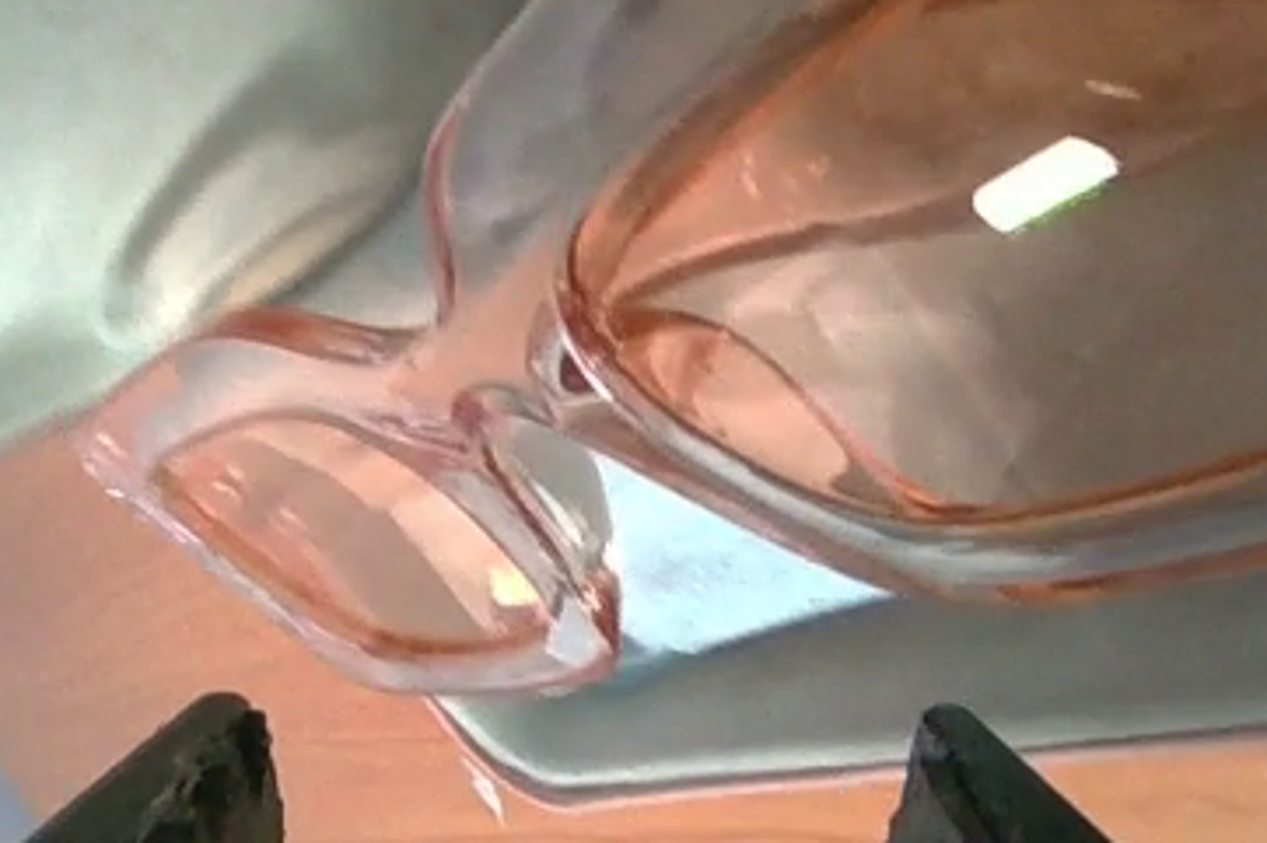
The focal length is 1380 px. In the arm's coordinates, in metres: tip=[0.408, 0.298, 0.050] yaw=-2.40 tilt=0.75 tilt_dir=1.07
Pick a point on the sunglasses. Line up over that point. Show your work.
Sunglasses: pixel (1132, 148)
Going straight down, the gripper lands at: (863, 463)
Error right in the image ≈ 0.013 m
Error up in the image ≈ 0.037 m
Image right, in the arm's axes = (cos(yaw), sin(yaw)) = (cos(-2.40), sin(-2.40)) = (-0.737, -0.675)
Image up, in the arm's axes = (-sin(yaw), cos(yaw)) = (0.675, -0.737)
Move = error right × image right + error up × image up = 0.013 × (-0.737, -0.675) + 0.037 × (0.675, -0.737) = (0.015, -0.036) m
New position = tip + move = (0.408, 0.298) + (0.015, -0.036) = (0.423, 0.262) m
Length of the move = √(0.015² + (-0.036)²) = 0.039 m
Lined up before the move (within 0.02 m)? 0.039 ≥ 0.02, so no
